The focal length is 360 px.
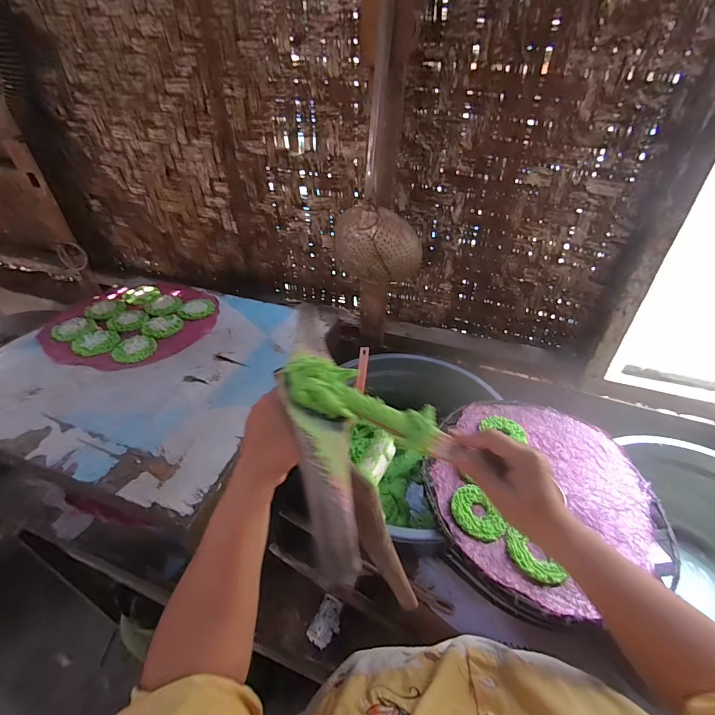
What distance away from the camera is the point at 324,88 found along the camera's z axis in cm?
74.6

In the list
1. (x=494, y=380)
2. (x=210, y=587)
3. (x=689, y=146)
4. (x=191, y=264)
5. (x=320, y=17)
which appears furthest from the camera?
(x=191, y=264)

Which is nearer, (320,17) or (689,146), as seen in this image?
(689,146)

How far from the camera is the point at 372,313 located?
2.839 ft

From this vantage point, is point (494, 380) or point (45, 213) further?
point (45, 213)

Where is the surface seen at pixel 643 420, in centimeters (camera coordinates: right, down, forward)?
(58.5, 12.9, 74.6)

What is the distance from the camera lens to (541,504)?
31.4 centimetres

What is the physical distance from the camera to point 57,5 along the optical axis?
2.663 feet

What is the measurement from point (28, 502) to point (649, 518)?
3.491 feet

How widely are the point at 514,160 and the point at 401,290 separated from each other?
1.266ft

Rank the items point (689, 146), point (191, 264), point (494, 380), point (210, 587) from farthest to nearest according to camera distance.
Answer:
point (191, 264), point (494, 380), point (689, 146), point (210, 587)

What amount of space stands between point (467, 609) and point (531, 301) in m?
0.659

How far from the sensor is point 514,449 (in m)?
0.331

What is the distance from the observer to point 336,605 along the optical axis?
0.557 metres

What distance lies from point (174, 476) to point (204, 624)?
260 millimetres

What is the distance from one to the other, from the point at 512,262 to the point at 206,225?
0.826m

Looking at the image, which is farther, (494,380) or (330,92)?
(494,380)

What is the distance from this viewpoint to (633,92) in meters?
0.615

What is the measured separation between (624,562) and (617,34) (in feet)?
2.535

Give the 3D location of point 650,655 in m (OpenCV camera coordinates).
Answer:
(0.235, 0.239, 0.293)

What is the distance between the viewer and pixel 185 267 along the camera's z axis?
3.824 feet

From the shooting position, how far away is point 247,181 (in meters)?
0.914

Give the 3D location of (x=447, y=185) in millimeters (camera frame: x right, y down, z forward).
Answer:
(197, -374, 795)
